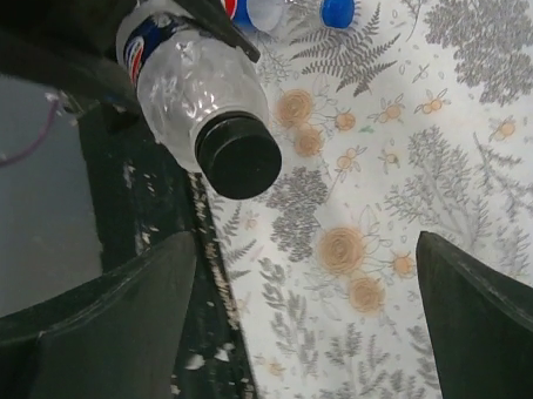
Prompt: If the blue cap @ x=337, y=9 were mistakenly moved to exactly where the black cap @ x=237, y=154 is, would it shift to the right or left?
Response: left

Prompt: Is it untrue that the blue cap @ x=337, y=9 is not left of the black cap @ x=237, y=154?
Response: no

